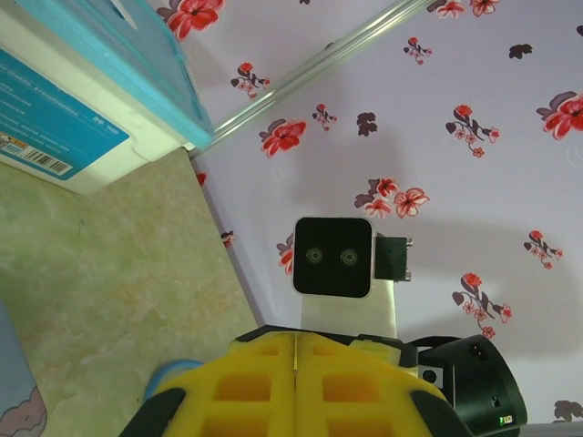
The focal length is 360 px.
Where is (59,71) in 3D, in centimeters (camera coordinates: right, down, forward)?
(-19.3, -12.2, 29.4)

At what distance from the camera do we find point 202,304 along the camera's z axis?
1.846ft

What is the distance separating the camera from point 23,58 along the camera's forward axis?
0.281 meters

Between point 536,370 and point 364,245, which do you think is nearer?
point 364,245

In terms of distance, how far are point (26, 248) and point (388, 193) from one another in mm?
614

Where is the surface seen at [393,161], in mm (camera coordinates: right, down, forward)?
(216, -119, 753)

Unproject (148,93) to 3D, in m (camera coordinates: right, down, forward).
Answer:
(-0.132, -0.115, 0.328)

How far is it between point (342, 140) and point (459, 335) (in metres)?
0.457

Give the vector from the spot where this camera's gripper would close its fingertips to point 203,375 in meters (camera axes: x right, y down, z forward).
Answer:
(-0.018, 0.001, -0.026)

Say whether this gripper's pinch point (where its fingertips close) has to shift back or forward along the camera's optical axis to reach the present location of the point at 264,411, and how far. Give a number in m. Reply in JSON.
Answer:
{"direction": "back", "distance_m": 0.037}

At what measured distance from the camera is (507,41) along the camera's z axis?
727 millimetres

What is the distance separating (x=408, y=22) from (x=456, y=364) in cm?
80.7

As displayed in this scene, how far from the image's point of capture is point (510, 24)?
73.1 centimetres

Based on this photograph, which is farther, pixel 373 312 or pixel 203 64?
pixel 203 64

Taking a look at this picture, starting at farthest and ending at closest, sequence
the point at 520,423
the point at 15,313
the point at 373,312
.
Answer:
1. the point at 15,313
2. the point at 520,423
3. the point at 373,312

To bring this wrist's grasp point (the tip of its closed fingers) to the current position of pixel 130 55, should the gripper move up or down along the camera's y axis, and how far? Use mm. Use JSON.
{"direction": "up", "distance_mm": 177}

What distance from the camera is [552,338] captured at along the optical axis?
60.5 centimetres

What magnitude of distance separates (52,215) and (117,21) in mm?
213

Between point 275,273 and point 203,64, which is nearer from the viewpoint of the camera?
point 203,64

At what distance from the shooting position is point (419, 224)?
0.712 metres

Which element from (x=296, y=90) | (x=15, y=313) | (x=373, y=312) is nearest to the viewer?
(x=373, y=312)

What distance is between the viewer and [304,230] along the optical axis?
0.190 metres

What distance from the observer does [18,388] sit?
20.0 cm

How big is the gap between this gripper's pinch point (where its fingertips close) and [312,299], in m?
0.093

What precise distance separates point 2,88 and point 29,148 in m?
0.073

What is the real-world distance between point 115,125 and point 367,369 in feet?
1.218

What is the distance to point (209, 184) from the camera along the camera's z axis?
88.4 centimetres
